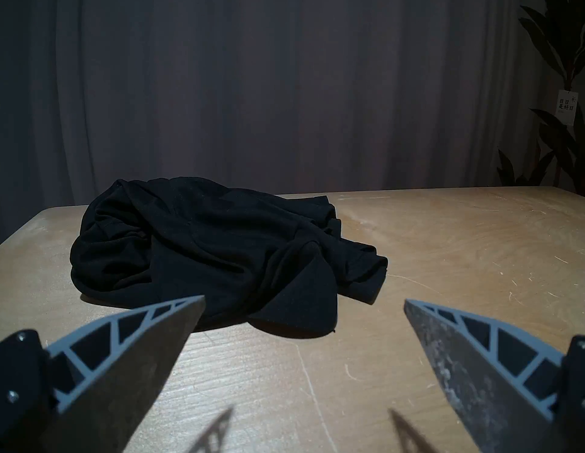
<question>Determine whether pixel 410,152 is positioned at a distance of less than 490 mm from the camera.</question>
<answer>no</answer>
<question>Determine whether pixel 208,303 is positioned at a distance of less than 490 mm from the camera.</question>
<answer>yes</answer>
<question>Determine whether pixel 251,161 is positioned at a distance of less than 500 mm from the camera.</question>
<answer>no</answer>
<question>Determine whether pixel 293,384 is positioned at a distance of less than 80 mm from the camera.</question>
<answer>no</answer>
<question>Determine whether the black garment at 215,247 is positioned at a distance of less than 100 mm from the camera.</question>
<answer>no</answer>
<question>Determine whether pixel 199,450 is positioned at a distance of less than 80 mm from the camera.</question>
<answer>no</answer>
